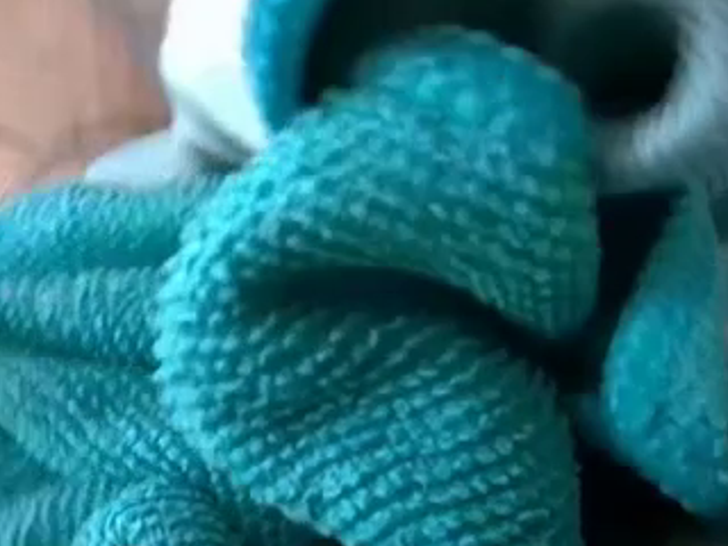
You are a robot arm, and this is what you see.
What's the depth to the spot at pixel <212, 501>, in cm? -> I'd say 7.4 cm.
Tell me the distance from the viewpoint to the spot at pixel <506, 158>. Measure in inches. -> The camera is 2.3 in from the spot at pixel <506, 158>.
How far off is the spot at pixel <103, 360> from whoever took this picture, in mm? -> That's 81 mm.
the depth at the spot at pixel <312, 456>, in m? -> 0.064 m, roughly.
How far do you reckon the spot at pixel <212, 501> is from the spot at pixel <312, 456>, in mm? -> 16 mm
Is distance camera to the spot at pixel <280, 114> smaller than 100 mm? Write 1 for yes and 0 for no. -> 1
